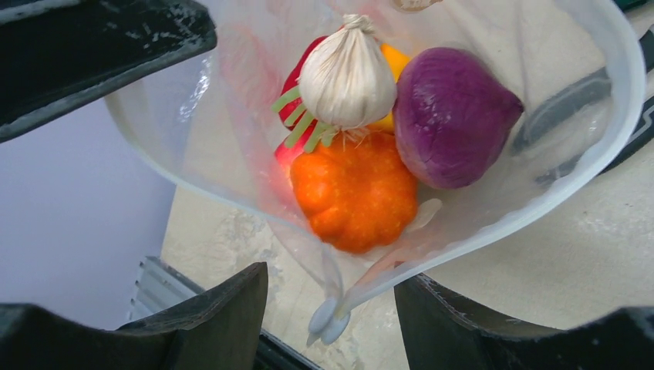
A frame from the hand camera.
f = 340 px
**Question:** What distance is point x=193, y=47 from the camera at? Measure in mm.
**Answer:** around 113 mm

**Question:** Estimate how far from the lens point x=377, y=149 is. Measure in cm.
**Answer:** around 20.2 cm

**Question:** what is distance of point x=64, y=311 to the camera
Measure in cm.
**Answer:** around 44.6 cm

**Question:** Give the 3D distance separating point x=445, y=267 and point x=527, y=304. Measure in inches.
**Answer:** around 2.3 in

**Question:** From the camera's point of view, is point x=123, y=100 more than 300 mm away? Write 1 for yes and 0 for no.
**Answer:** 0

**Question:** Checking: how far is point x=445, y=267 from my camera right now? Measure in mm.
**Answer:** around 256 mm

